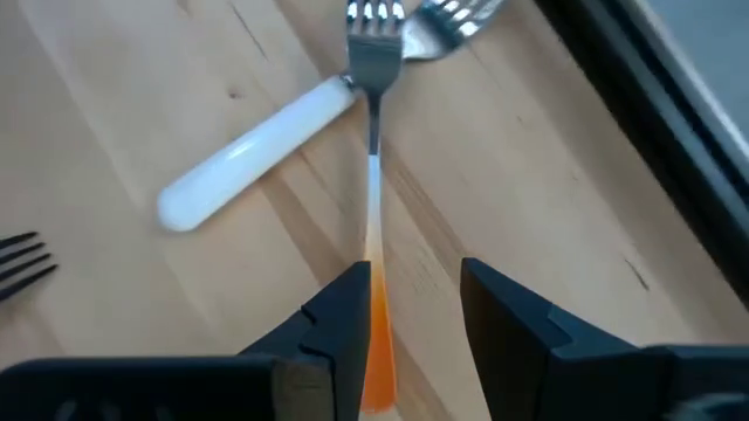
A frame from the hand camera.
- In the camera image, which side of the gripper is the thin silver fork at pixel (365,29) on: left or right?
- left
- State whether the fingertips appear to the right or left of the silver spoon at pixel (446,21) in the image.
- left
